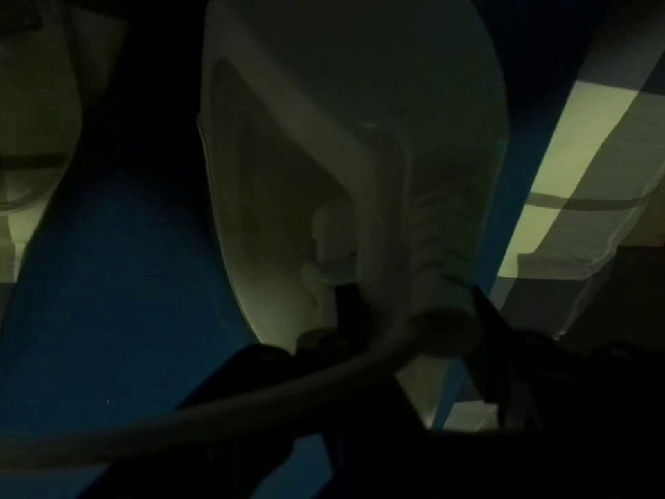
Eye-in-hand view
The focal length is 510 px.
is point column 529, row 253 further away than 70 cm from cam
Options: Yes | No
No

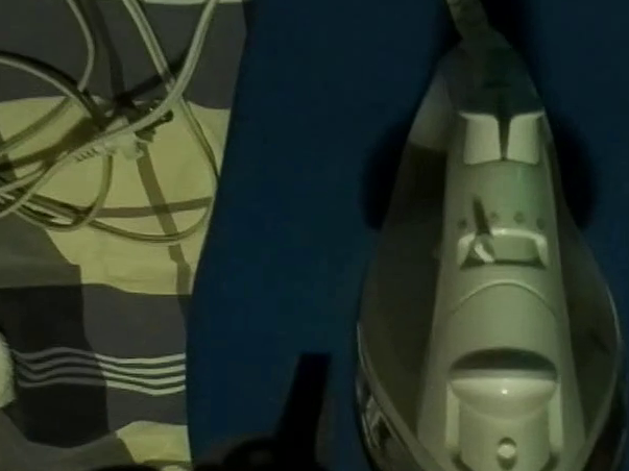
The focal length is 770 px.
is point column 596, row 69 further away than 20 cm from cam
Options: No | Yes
Yes

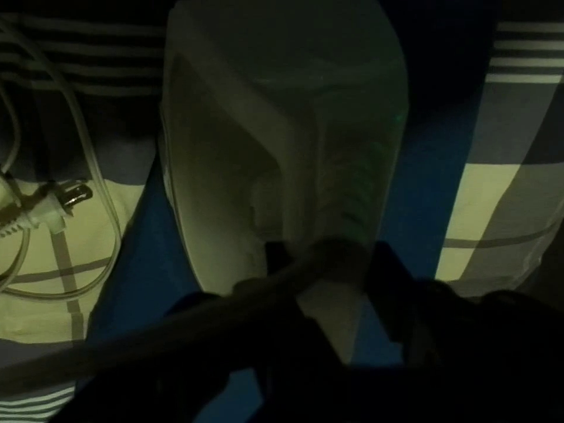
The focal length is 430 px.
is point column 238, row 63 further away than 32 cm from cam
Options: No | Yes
No

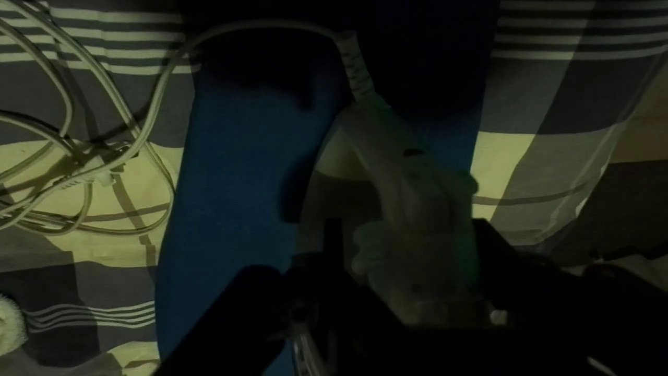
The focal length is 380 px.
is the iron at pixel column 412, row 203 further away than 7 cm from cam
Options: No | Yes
Yes

